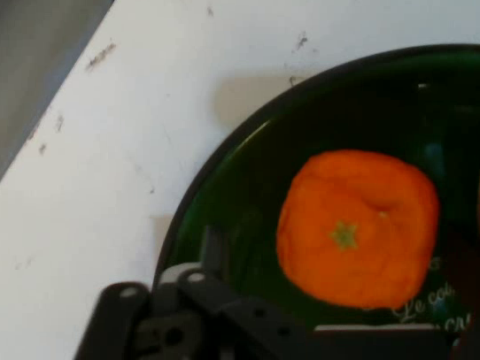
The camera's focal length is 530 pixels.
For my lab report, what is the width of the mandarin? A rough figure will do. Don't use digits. Fifty-three millimetres.
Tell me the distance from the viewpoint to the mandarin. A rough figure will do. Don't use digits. One hundred eighty-five millimetres.
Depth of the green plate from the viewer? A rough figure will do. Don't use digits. Two hundred two millimetres.
